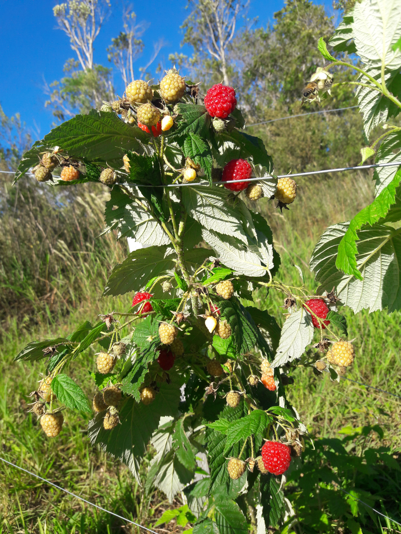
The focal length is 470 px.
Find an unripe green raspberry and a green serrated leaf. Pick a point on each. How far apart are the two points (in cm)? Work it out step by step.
Unripe green raspberry: pixel (172, 86), depth ≈ 28.7 cm
Green serrated leaf: pixel (97, 137), depth ≈ 30.5 cm
Difference across the image ≈ 5.7 cm
Depth difference = 30.5 − 28.7 = 1.8 cm
Total distance = √(difference across the image² + depth difference²) = √(5.7² + 1.8²) = 6.0 cm
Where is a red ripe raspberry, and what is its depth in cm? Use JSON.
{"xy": [220, 101], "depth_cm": 28.7}
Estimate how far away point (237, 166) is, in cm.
30.2
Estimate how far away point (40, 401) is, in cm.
31.2
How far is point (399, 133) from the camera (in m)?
0.287
